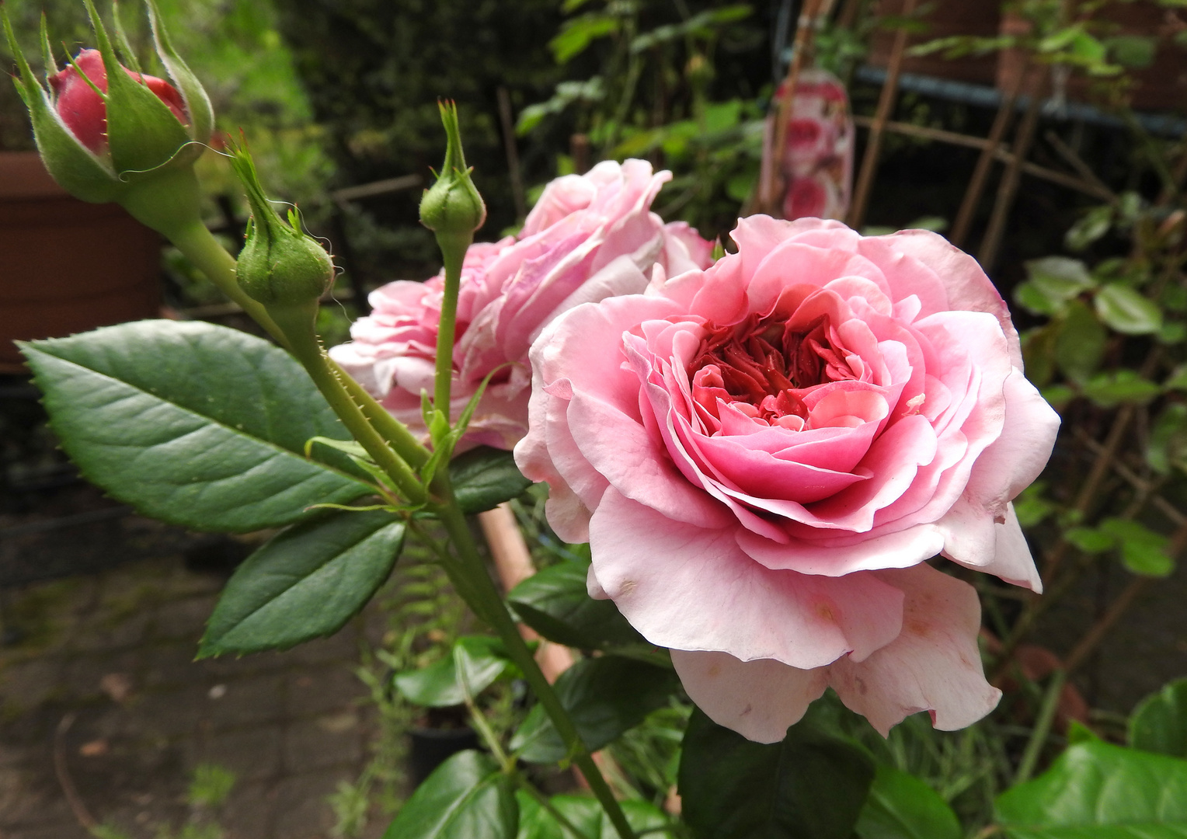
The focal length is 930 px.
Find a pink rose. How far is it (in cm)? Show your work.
Position in the image: (795, 468)
Endpoints: (620, 297), (995, 691)
Size in pixels = √((995 - 620)² + (691 - 297)²) = 544 px
True size ≈ 8.9 cm
Depth = focal length · true size / size in pixels = 930 · 8.9 / 544 = 15.2 cm
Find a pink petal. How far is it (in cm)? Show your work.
Position in the image: (730, 593)
Endpoints: (590, 547), (889, 640)
Size in pixels = √((889 - 590)² + (640 - 547)²) = 313 px
True size ≈ 4.9 cm
Depth = focal length · true size / size in pixels = 930 · 4.9 / 313 = 14.6 cm
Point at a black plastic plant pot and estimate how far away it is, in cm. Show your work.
Position in the image: (436, 748)
Endpoints: (409, 763), (472, 729)
Size in pixels = √((472 - 409)² + (763 - 729)²) = 72 px
True size ≈ 4.4 cm
Depth = focal length · true size / size in pixels = 930 · 4.4 / 72 = 56.8 cm
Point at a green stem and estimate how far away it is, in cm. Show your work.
Position in the image: (229, 286)
Endpoints: (144, 193), (424, 461)
Size in pixels = √((424 - 144)² + (461 - 193)²) = 388 px
True size ≈ 6.8 cm
Depth = focal length · true size / size in pixels = 930 · 6.8 / 388 = 16.3 cm
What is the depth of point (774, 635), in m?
0.140
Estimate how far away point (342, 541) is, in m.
0.196
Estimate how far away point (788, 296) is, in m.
0.175
